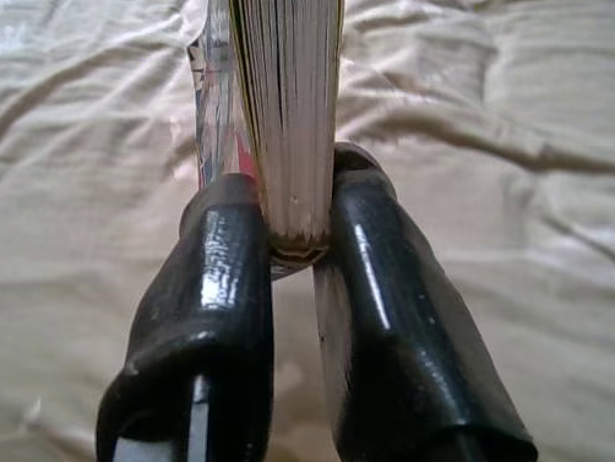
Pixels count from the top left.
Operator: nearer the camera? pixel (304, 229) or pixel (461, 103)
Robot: Pixel (304, 229).
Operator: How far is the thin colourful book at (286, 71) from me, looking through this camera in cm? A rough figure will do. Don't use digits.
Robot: Seven centimetres.
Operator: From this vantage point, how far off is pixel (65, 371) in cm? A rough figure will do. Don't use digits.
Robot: Thirty centimetres.
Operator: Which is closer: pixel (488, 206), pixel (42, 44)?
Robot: Pixel (488, 206).
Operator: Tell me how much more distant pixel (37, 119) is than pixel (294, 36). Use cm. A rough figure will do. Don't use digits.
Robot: Thirty-six centimetres.
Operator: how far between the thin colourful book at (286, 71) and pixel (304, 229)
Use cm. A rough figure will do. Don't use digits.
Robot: Two centimetres.
